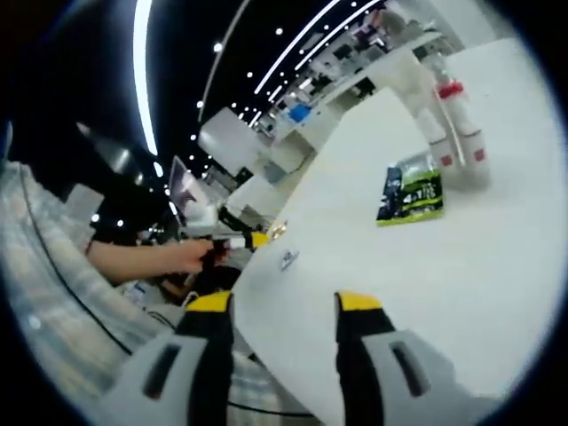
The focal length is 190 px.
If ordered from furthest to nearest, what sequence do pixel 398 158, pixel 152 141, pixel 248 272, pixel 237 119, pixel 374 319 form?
pixel 237 119
pixel 152 141
pixel 248 272
pixel 398 158
pixel 374 319

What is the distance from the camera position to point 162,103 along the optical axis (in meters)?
2.399

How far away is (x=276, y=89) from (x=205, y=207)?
581.6 centimetres

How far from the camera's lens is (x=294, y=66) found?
4.521 m

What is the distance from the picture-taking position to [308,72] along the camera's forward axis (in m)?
4.594

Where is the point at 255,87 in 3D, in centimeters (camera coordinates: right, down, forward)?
(-88.1, -373.6, 464.0)

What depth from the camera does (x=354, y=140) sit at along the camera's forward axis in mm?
570

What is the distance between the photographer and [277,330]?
0.890 ft

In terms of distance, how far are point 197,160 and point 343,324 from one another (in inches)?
232.97

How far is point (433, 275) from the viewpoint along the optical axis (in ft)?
0.471

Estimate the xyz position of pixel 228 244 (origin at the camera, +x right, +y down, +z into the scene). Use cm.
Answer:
(-11.4, 6.7, 36.5)

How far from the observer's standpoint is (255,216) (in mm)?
2095

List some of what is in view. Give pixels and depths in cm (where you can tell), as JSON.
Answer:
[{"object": "small sachet", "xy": [288, 259], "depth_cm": 40.3}, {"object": "sleeve", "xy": [54, 293]}, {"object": "packet", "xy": [410, 190], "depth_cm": 24.5}]

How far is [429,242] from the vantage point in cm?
17.2

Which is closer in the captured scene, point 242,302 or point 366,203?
point 366,203

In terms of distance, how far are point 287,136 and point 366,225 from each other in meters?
3.670

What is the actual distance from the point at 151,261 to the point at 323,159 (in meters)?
0.651

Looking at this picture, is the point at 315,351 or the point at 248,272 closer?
the point at 315,351
